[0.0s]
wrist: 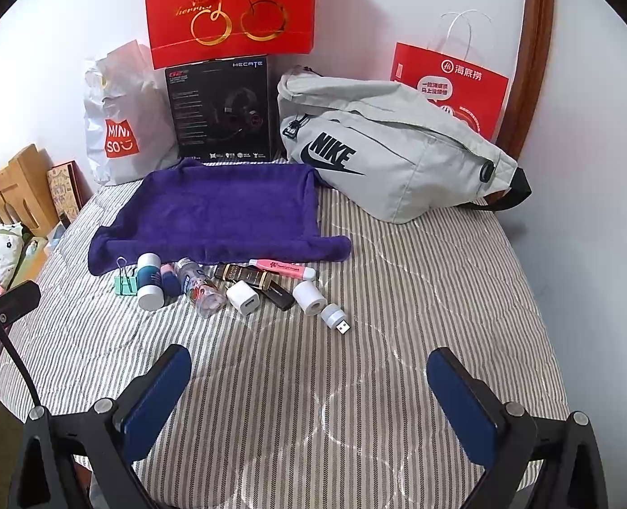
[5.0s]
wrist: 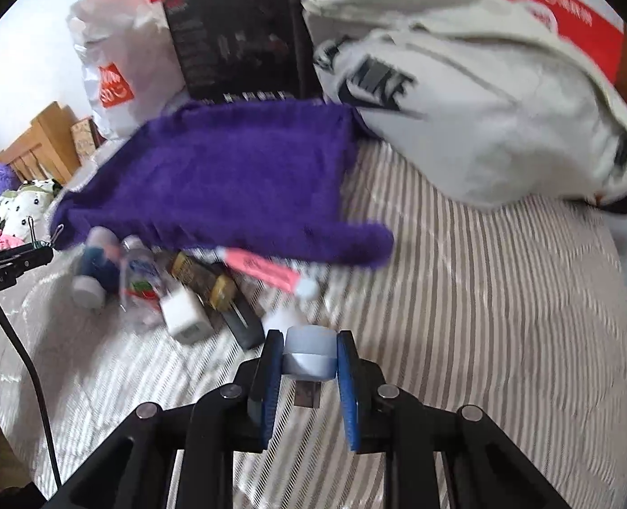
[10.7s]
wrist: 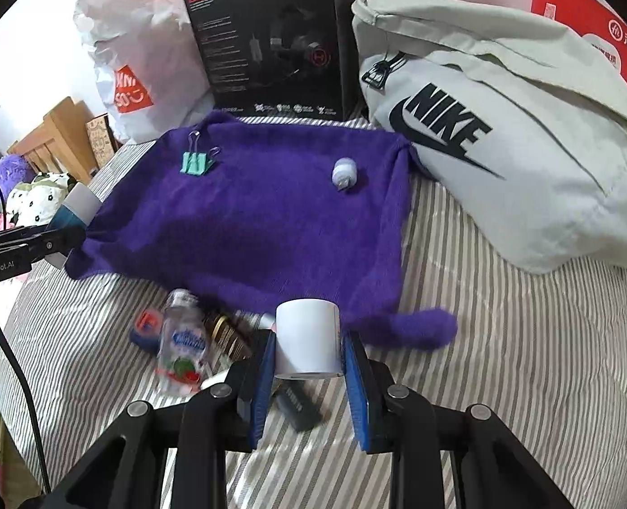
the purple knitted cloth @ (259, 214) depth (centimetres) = 26
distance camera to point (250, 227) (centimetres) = 25
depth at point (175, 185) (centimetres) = 31
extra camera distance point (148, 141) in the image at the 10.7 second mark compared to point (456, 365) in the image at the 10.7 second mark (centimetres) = 24
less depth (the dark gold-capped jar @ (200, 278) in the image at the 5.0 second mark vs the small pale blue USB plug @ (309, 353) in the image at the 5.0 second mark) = small pale blue USB plug
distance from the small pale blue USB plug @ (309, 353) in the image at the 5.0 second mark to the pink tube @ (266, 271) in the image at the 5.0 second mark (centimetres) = 10
